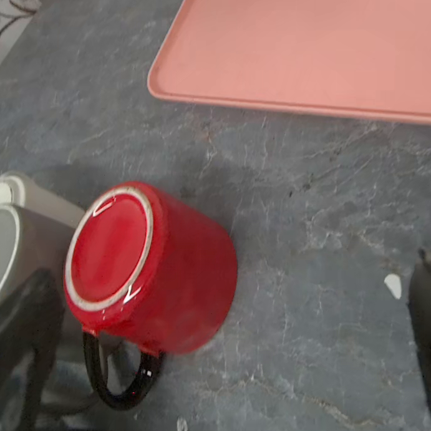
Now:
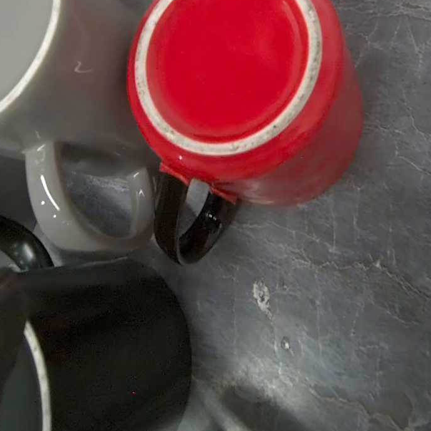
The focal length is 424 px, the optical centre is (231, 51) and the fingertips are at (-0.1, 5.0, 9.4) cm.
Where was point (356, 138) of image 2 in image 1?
[233, 284]
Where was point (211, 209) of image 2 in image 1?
[144, 366]
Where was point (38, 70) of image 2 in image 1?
[5, 283]
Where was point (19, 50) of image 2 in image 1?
out of view
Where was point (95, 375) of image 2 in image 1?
out of view
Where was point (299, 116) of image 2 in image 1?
[143, 271]
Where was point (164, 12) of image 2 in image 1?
[82, 228]
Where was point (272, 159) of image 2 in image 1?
[133, 303]
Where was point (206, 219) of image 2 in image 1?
[142, 375]
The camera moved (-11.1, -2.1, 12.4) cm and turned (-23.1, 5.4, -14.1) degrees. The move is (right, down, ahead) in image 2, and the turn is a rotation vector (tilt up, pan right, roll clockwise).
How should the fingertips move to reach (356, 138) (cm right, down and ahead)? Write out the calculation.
In image 1: (233, 284)
Lens distortion: small
With the camera's turn undone = (233, 284) rotated by (23.1, -5.4, 14.1) degrees = (164, 85)
Disparity in x = 164 - 356 = -192 px
Pixels from centre = 164 - 231 = -67 px
Depth = (focal length × move right - pixels from centre × move ahead) / disparity = (424 × (-11.1) - (-67) × 12.4) / (-192) = (-4706.4 - (-830.8)) / (-192) = -3875.6 / (-192) = 20.2 cm
Right of the camera ≈ 5.9 cm
Down from the camera ≈ 3.9 cm
Offset = (right, down, depth) - fingertips = (5.9, 3.9, 20.2) - (-0.1, 5.0, 9.4) = (6.0, -1.1, 10.8) cm
Is that point where the fingertips would close? no
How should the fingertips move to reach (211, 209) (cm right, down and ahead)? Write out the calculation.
In image 1: (144, 366)
Lens distortion: small
With the camera's turn undone = (144, 366) rotated by (23.1, -5.4, 14.1) degrees = (75, 130)
Disparity in x = 75 - 211 = -136 px
Pixels from centre = 75 - 231 = -156 px
Depth = (focal length × move right - pixels from centre × move ahead) / disparity = (424 × (-11.1) - (-156) × 12.4) / (-136) = (-4706.4 - (-1934.4)) / (-136) = -2772 / (-136) = 20.4 cm
Right of the camera ≈ -1.0 cm
Down from the camera ≈ 7.2 cm
Offset = (right, down, depth) - fingertips = (-1.0, 7.2, 20.4) - (-0.1, 5.0, 9.4) = (-0.9, 2.2, 11.0) cm
Is that point where the fingertips would close? no
